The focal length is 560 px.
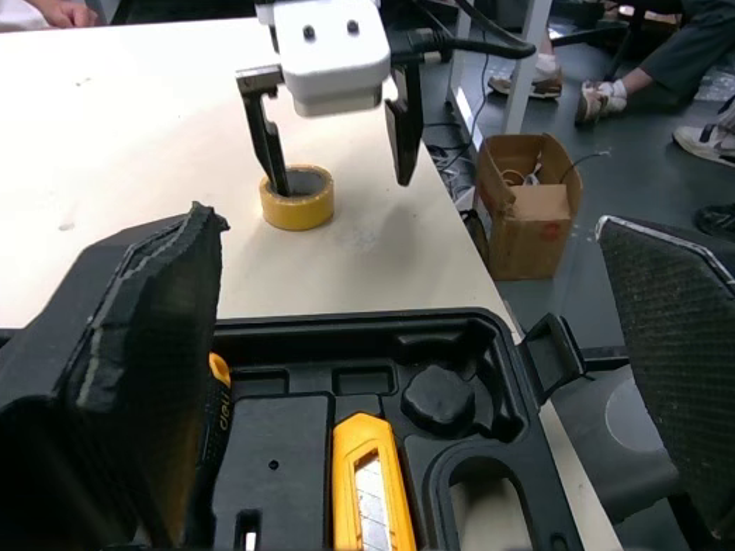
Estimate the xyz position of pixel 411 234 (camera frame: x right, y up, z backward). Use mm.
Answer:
(29, 28, -370)

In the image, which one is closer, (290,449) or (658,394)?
(658,394)

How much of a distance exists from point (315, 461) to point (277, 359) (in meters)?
0.055

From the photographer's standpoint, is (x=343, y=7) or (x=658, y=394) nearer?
(x=658, y=394)

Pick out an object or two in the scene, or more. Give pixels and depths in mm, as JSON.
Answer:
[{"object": "yellow tape roll", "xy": [298, 201], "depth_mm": 361}]

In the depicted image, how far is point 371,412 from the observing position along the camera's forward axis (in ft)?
0.789

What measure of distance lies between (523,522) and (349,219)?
0.231 metres

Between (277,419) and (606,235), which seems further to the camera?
(277,419)

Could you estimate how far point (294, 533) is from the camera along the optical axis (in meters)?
0.202

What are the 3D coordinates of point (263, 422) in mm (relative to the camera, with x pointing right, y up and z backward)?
(-44, -62, -234)

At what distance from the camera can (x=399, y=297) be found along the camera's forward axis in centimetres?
32.0

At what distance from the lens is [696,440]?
0.072 m

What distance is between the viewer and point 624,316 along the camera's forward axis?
0.091m

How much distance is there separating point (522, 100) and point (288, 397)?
1381mm

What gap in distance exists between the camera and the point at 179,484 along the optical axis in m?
0.074

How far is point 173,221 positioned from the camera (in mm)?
87

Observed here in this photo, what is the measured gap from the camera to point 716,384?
0.222ft

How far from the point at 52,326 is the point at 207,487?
6.83 inches
